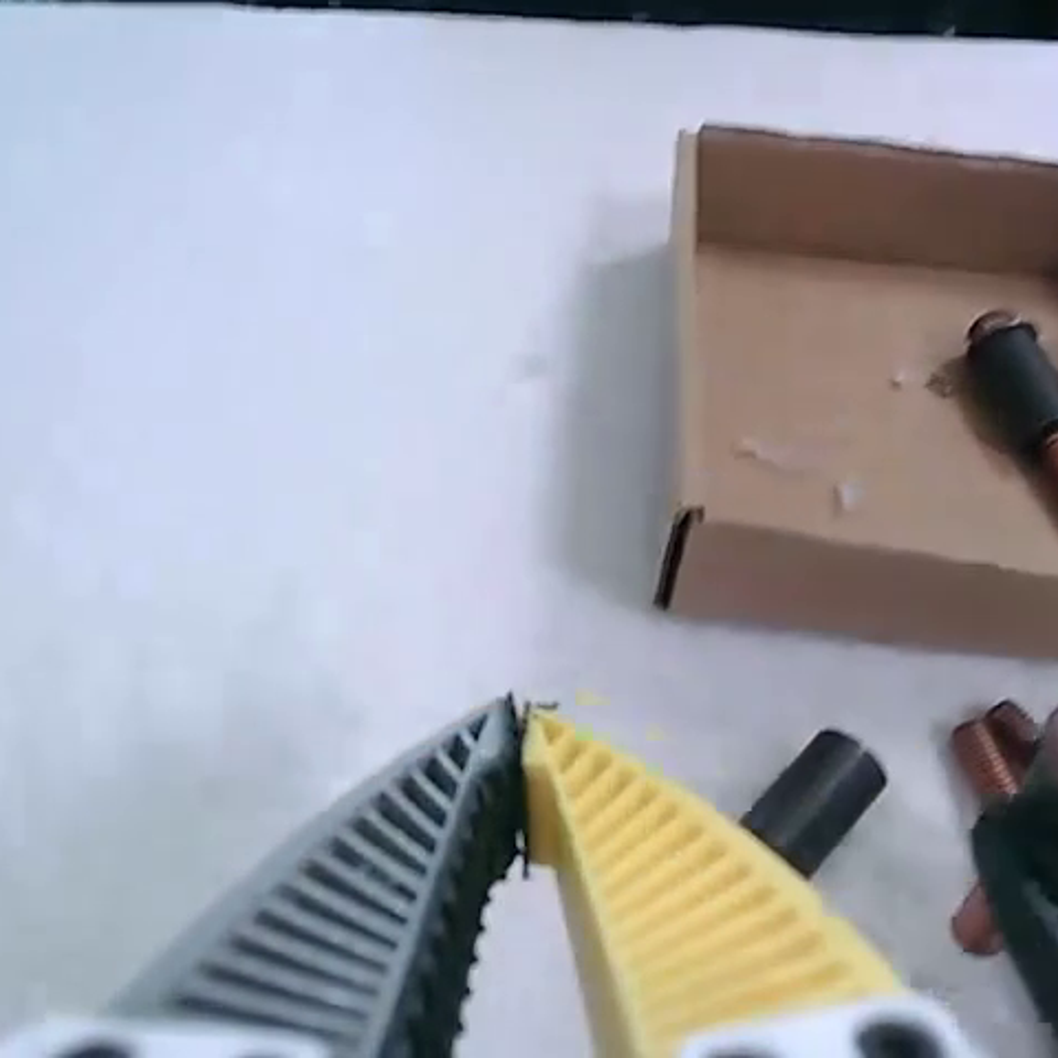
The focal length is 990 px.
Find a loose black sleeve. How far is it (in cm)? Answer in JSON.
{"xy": [816, 801], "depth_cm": 20.3}
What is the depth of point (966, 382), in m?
0.302
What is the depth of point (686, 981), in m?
0.085
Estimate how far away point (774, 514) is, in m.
0.267
